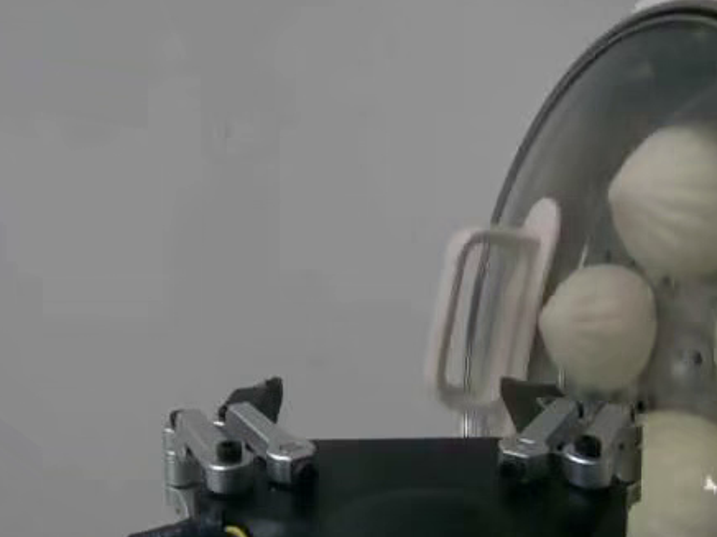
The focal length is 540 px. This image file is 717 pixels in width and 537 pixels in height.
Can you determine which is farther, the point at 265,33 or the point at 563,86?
the point at 265,33

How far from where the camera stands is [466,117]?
602 millimetres

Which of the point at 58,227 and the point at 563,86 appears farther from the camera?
the point at 58,227

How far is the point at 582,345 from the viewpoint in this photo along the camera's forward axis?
1.000 feet

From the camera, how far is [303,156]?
0.58 metres

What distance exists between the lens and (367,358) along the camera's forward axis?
1.951ft

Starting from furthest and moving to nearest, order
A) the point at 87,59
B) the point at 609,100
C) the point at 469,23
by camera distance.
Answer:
1. the point at 469,23
2. the point at 87,59
3. the point at 609,100

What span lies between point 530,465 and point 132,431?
0.52m

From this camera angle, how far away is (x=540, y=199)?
35.7cm

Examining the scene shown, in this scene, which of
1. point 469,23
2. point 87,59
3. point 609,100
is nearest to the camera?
point 609,100

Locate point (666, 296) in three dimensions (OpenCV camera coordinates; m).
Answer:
(0.165, 0.015, 0.286)

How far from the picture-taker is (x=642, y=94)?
0.896ft

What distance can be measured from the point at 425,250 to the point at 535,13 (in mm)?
300

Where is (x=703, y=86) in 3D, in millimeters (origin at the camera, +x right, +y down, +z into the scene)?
(159, -84, 244)

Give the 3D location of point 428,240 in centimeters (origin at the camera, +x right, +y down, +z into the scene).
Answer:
(7.8, -3.1, 59.9)

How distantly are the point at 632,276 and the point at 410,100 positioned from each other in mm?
363

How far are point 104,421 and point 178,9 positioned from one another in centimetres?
43.9

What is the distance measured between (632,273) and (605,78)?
4.27 inches

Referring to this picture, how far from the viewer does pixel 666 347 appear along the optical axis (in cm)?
28.5

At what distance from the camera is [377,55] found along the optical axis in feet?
1.93

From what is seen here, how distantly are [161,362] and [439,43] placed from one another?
1.509 ft

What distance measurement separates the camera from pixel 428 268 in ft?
1.97
